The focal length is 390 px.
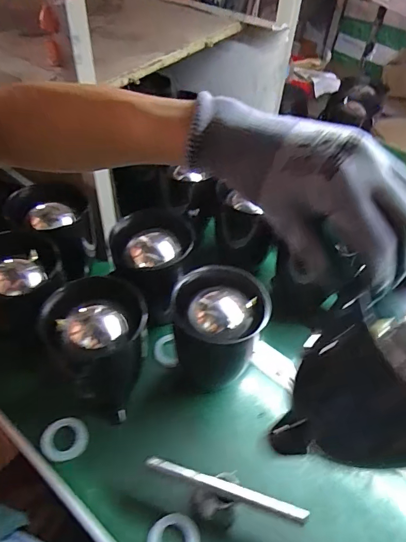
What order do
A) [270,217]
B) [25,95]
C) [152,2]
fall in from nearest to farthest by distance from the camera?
1. [270,217]
2. [25,95]
3. [152,2]

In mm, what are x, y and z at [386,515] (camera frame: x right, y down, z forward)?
(248, 329, 525)

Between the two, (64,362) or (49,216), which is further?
(49,216)

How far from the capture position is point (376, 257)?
230 mm

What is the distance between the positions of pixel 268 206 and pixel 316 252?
0.145 feet

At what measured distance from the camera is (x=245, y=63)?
99.5cm

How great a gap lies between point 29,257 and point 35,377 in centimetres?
18.3

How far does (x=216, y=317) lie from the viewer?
0.542m

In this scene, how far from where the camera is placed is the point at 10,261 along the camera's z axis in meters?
0.570

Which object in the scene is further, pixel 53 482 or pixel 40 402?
pixel 40 402

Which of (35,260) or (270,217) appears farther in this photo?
(35,260)

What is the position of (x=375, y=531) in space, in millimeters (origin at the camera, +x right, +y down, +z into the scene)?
(227, 342, 512)

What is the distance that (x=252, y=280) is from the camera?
0.540m

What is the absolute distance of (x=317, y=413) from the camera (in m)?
0.343

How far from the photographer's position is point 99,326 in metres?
0.521

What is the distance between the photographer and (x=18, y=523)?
48.2 centimetres

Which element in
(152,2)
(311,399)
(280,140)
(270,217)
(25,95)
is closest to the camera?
(280,140)

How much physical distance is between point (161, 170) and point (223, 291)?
11.90 inches

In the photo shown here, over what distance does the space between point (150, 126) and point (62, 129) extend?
77mm

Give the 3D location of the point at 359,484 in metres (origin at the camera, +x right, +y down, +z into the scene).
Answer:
(0.221, 0.302, 0.550)

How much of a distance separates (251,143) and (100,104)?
0.114 meters

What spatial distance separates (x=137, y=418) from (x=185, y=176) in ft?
1.416

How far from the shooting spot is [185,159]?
281 millimetres
